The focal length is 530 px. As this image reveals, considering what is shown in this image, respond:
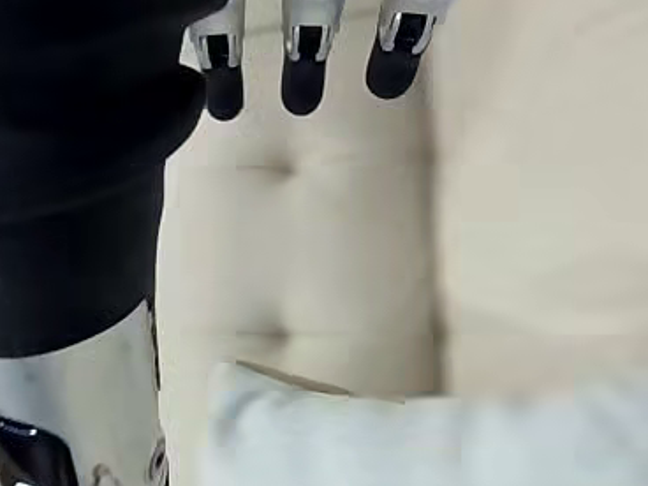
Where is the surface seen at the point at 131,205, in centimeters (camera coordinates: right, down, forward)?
(-2.6, -0.5, 7.0)

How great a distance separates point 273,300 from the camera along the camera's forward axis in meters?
0.600

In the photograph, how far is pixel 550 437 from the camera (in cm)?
33.6

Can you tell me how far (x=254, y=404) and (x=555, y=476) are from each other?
0.269 meters

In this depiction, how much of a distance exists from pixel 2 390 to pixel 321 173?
576 millimetres

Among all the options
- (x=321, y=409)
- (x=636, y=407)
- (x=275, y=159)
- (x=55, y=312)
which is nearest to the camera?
(x=55, y=312)

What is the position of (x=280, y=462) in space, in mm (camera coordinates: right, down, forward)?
(-37, 179, 447)

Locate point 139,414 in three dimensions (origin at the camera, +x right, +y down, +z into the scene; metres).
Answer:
(-0.030, 0.028, 0.083)

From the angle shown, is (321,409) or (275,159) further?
(275,159)

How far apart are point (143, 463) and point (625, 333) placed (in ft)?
1.076

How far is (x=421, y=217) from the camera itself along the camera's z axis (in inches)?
23.98

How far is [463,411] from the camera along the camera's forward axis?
1.252 ft

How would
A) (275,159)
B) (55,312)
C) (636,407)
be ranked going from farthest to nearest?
(275,159) > (636,407) > (55,312)

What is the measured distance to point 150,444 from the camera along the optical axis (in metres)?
0.088

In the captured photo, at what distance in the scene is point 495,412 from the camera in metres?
0.366

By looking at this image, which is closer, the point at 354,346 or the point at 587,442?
the point at 587,442

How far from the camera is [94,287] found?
0.069 meters

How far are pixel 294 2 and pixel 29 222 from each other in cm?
12.5

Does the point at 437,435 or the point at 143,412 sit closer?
the point at 143,412

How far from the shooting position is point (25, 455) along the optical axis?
0.245 feet

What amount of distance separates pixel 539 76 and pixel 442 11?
327mm

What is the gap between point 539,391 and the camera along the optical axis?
1.364 feet
